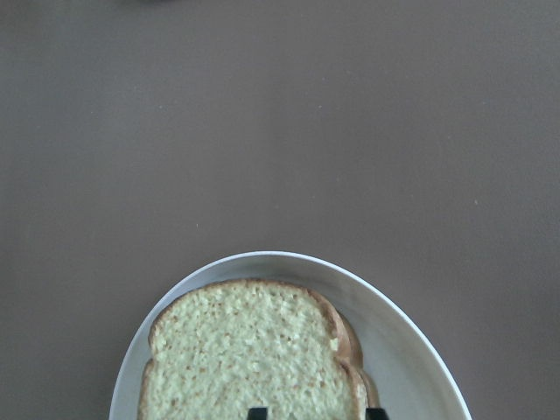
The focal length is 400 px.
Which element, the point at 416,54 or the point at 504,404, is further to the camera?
the point at 416,54

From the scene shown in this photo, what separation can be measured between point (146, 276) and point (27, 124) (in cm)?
21.5

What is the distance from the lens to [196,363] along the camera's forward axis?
0.640 feet

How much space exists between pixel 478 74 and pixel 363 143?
0.220 ft

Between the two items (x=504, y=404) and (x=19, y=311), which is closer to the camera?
(x=504, y=404)

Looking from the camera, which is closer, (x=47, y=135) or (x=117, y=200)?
(x=117, y=200)

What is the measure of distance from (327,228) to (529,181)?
102 mm

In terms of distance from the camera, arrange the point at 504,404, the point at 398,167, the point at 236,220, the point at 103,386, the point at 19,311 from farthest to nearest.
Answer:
the point at 19,311
the point at 103,386
the point at 236,220
the point at 398,167
the point at 504,404

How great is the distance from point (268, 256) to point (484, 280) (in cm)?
10.7

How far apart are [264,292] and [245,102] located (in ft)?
0.45

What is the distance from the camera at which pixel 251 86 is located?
0.27m

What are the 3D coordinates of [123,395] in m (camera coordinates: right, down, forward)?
(-0.094, 0.112, 0.242)

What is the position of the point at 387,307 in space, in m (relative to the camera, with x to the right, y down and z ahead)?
(0.050, 0.047, 0.190)

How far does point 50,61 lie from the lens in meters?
0.38

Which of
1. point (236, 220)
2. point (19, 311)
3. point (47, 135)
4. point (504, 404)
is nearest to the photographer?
point (504, 404)

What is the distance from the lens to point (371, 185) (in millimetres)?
223

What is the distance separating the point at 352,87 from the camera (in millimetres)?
239

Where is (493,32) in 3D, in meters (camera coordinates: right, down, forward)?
(0.110, -0.091, 0.209)

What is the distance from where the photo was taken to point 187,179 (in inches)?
11.07

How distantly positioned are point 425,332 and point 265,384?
0.08 meters

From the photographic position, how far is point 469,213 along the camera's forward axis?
0.653 feet

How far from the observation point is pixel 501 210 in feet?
0.63

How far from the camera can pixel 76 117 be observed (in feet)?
1.14
